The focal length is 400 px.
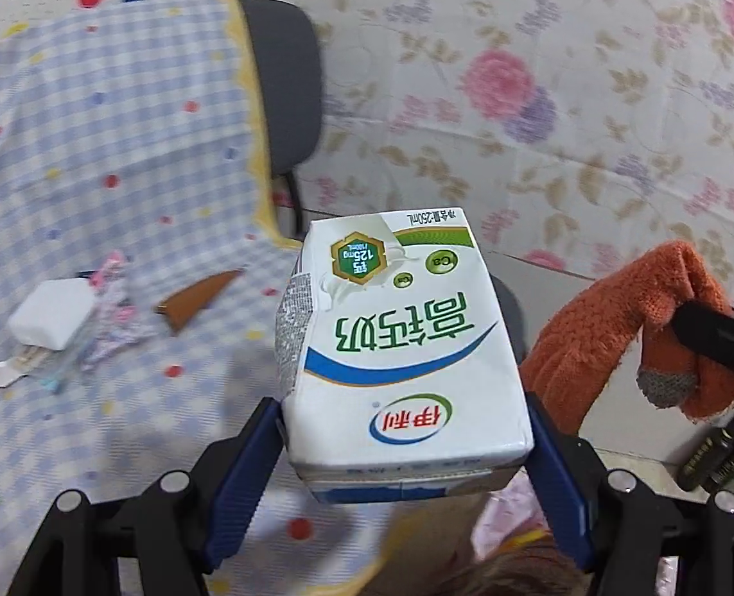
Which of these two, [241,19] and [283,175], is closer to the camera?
[241,19]

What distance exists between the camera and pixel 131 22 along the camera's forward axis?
0.320 metres

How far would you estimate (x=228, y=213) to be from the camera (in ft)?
1.626

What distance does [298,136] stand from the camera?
520 mm

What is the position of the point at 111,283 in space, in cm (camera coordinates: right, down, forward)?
(-25.4, -1.5, 33.3)

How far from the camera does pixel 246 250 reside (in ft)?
1.665

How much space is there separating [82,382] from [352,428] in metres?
0.308

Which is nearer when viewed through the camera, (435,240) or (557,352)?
(435,240)

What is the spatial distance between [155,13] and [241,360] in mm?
430

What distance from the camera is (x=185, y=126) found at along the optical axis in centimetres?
40.6

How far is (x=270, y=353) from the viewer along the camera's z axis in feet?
1.073

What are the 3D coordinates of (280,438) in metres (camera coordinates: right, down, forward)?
(-0.025, 0.040, 0.106)

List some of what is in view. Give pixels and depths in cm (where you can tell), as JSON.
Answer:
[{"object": "brown wedge-shaped scrap", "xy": [197, 299], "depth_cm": 37.7}, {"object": "checked cloth", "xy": [46, 161]}, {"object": "white milk carton", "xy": [399, 348], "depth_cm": 11.8}, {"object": "white block", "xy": [54, 314]}]

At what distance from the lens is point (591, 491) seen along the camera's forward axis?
6.6 centimetres

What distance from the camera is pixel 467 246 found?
0.145 m

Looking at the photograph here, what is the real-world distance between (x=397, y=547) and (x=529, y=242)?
52.1cm

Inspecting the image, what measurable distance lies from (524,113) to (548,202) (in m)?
0.147

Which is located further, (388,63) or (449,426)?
(388,63)
